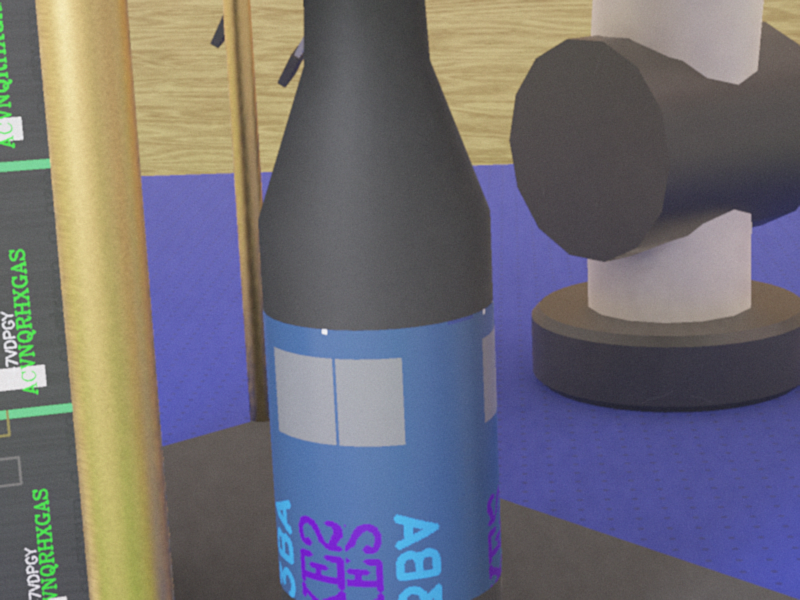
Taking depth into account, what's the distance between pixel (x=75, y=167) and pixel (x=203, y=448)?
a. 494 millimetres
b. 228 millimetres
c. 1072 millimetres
a.
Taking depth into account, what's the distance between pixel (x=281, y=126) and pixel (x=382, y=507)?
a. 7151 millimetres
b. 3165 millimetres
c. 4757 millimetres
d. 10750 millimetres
b.
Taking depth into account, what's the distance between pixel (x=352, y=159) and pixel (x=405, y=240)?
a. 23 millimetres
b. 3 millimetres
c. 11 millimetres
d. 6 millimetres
a.
